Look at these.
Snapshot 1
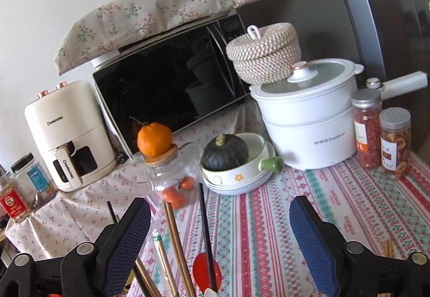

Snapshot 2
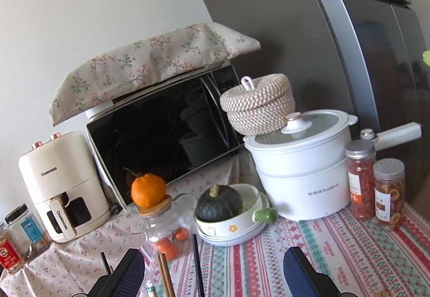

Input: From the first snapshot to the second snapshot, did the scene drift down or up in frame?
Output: down
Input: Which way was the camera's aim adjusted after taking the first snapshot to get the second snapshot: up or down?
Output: up
